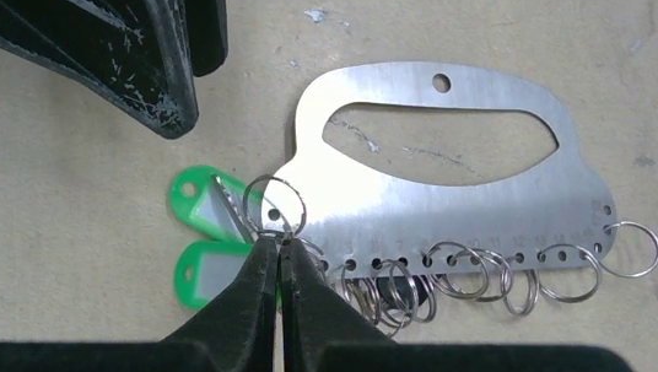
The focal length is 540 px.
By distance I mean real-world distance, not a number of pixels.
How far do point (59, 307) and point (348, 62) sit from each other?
13.4 centimetres

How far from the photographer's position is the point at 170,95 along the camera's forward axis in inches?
5.12

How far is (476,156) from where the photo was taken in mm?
217

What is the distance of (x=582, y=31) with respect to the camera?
0.800 ft

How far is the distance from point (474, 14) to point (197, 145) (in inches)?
5.07

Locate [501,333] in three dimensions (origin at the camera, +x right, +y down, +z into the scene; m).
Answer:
(0.065, 0.056, 0.207)

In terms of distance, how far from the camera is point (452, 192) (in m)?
0.211

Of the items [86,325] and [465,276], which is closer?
[86,325]

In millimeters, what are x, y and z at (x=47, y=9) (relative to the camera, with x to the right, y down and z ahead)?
(-64, -40, 116)

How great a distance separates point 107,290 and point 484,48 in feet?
0.570

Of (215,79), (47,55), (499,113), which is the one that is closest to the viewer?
(47,55)

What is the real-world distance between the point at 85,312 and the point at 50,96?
73 millimetres

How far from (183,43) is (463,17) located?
14.1 centimetres

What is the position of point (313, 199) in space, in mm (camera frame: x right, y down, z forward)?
(-6, 5, 193)

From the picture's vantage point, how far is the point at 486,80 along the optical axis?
22.4 centimetres

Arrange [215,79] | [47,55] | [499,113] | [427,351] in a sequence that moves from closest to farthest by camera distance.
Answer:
[427,351] < [47,55] < [215,79] < [499,113]

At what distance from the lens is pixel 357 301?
19.2 centimetres

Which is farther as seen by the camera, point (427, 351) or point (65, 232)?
point (65, 232)

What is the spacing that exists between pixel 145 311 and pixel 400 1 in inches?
6.04

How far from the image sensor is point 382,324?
0.194m

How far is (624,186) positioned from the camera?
0.236 m

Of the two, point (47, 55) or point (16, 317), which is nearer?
point (47, 55)

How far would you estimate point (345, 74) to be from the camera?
0.205m
